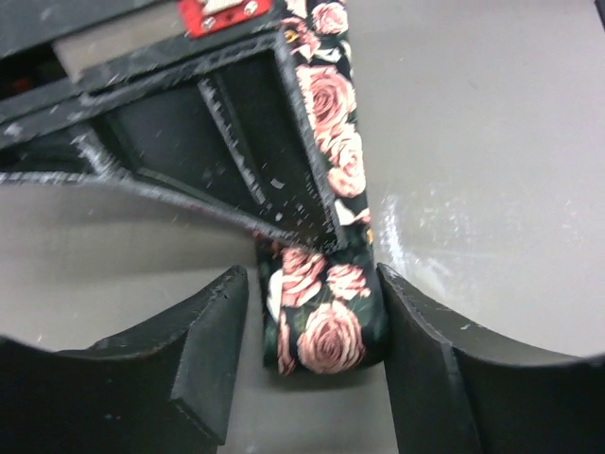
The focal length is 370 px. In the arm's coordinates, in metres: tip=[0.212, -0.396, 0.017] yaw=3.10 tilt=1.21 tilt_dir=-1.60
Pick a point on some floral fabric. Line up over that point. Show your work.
Floral fabric: at (326, 323)
Where the gripper would land: (309, 275)
Gap right in the picture ~ 0.007 m
Gap up in the picture ~ -0.020 m
Picture right, in the arm's axes = (cos(yaw), sin(yaw)) = (cos(3.10), sin(3.10)) = (-0.999, 0.042)
Picture up, in the arm's axes = (-sin(yaw), cos(yaw)) = (-0.042, -0.999)
Move = gap right * picture right + gap up * picture up = 0.007 * (-0.999, 0.042) + (-0.020) * (-0.042, -0.999) = (-0.006, 0.020) m
New position = tip + move = (0.212, -0.396) + (-0.006, 0.020) = (0.206, -0.376) m
Distance to move = sqrt((-0.006)**2 + 0.020**2) = 0.021 m
Lined up already (within 0.02 m)? 0.021 >= 0.02, so no
